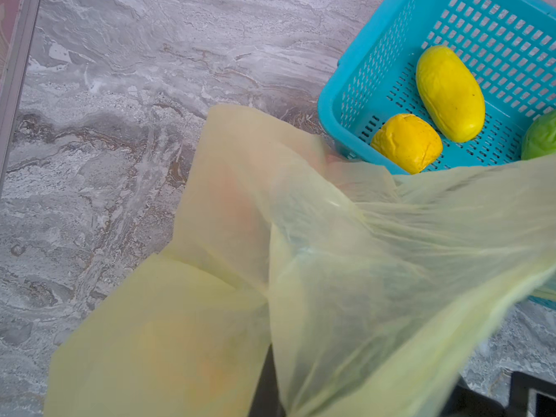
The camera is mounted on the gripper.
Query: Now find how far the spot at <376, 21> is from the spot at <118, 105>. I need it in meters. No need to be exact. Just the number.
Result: 0.31
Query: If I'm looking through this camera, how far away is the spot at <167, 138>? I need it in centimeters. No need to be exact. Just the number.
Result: 34
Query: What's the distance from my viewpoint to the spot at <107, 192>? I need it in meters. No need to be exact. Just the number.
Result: 0.32
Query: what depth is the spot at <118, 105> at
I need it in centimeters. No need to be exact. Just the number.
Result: 35
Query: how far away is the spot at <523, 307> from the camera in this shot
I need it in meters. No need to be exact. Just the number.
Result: 0.32
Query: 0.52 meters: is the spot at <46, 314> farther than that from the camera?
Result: Nope.
